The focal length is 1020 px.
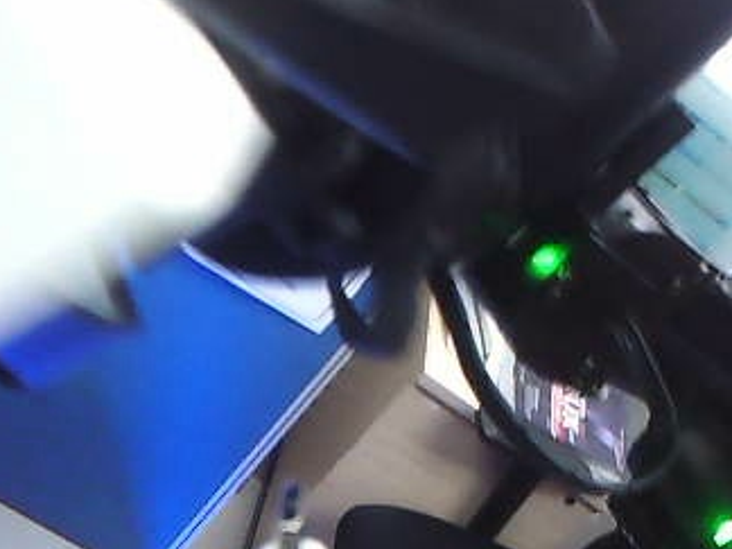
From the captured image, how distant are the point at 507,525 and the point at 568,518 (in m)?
0.102

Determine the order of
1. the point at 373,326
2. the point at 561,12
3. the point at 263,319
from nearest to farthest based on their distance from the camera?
the point at 561,12 → the point at 373,326 → the point at 263,319

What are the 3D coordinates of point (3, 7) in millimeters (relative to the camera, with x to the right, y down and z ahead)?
(-30, -22, 86)

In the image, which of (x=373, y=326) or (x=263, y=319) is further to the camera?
(x=263, y=319)

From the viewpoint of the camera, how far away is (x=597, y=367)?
0.969 ft

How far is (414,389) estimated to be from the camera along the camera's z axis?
1629mm

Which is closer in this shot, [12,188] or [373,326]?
[12,188]

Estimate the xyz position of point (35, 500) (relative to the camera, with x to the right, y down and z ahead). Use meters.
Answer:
(-0.224, 0.153, 0.706)

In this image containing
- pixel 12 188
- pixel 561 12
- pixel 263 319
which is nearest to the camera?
pixel 12 188

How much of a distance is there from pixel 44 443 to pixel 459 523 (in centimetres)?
113.4

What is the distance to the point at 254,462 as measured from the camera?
2.238 feet

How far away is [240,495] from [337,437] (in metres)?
0.379

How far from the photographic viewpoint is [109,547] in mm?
718

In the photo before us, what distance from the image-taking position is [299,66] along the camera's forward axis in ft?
0.385

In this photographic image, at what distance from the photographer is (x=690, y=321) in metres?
0.301

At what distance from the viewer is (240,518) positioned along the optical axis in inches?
78.14

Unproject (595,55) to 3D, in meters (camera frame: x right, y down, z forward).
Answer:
(0.032, -0.031, 0.144)

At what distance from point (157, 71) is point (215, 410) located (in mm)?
584

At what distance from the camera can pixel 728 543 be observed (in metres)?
0.477

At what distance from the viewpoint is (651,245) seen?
286mm

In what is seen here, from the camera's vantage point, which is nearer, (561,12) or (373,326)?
(561,12)

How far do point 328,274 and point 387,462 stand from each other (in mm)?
1547

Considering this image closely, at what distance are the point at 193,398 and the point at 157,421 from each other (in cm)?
3.1
